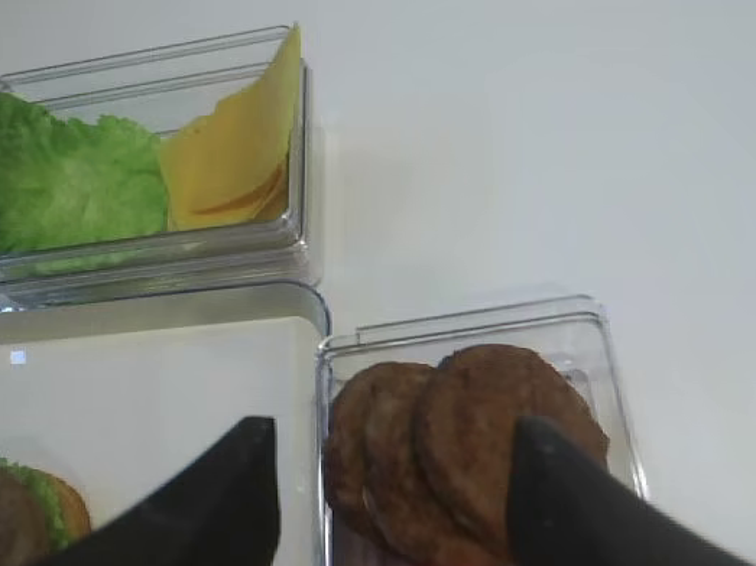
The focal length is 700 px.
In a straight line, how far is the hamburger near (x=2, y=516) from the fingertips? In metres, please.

0.277

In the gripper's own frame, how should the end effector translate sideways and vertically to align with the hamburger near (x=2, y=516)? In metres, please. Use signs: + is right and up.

[-0.178, -0.133]

